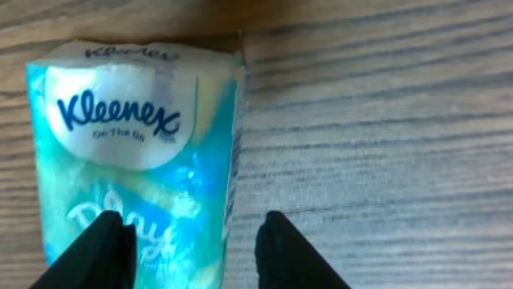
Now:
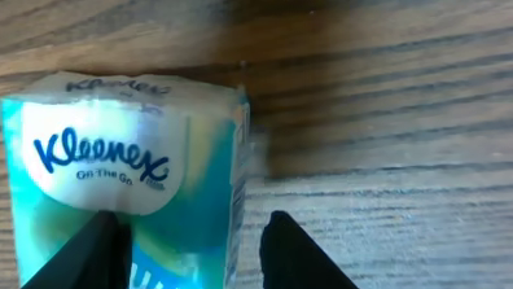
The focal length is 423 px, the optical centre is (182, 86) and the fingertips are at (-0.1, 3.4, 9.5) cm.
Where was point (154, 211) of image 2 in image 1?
[165, 162]
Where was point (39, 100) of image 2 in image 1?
[61, 65]
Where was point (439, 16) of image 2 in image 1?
out of view
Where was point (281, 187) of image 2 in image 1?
[272, 140]
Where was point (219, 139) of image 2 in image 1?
[224, 96]
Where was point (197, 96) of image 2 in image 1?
[203, 60]
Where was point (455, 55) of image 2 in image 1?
[422, 23]
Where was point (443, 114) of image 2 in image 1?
[412, 75]
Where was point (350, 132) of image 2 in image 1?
[332, 92]
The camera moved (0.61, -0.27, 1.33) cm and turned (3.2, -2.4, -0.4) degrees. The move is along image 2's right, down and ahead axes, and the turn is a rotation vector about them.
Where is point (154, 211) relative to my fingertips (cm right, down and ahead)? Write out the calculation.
Match in image 1: (165, 162)
Lens distortion: small
With the camera's turn undone = (165, 162) rotated by (-3.2, 2.4, 0.4) degrees = (182, 187)
Disparity in x = 182 - 154 = 28 px
Pixels from centre = 182 - 182 = 0 px
Depth = (focal length * move right - pixels from centre * move ahead) / disparity = (423 * 0.61 - 0 * 1.33) / 28 = (258.03 - 0) / 28 = 258.03 / 28 = 9.2 cm
Right of the camera = (x - centre x) * depth / focal length = (154 - 182) * 9.2 / 423 = -0.6 cm
Down from the camera = (y - centre y) * depth / focal length = (211 - 86) * 9.2 / 423 = 2.7 cm
From the fingertips = (right, down, depth) - fingertips = (-0.6, 2.7, 9.2) - (-0.1, 3.4, 9.5) = (-0.5, -0.7, -0.3) cm
Is that point where the fingertips would close? yes
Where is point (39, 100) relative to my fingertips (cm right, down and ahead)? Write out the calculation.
Match in image 1: (61, 65)
Lens distortion: small
With the camera's turn undone = (61, 65) rotated by (-3.2, 2.4, 0.4) degrees = (80, 88)
Disparity in x = 80 - 39 = 41 px
Pixels from centre = 80 - 182 = -102 px
Depth = (focal length * move right - pixels from centre * move ahead) / disparity = (423 * 0.61 - (-102) * 1.33) / 41 = (258.03 - (-135.66)) / 41 = 393.69 / 41 = 9.6 cm
Right of the camera = (x - centre x) * depth / focal length = (39 - 182) * 9.6 / 423 = -3.2 cm
Down from the camera = (y - centre y) * depth / focal length = (100 - 86) * 9.6 / 423 = 0.3 cm
From the fingertips = (right, down, depth) - fingertips = (-3.2, 0.3, 9.6) - (-0.1, 3.4, 9.5) = (-3.1, -3.1, 0.1) cm
Is that point where the fingertips would close? no
